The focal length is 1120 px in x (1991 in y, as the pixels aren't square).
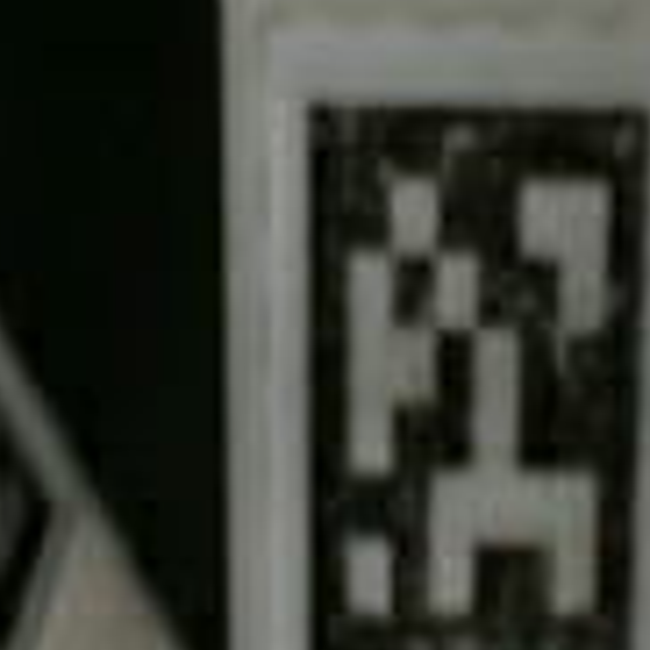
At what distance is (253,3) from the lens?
0.220 feet

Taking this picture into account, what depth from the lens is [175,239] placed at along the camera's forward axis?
130 mm

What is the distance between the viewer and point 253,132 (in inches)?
2.68

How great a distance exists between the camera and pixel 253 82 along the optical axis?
2.66 inches

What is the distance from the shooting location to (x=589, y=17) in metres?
0.066

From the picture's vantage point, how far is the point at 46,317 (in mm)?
131

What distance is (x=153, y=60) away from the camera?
0.414 ft

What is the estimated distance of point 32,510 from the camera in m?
0.132

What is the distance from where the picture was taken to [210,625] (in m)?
0.138
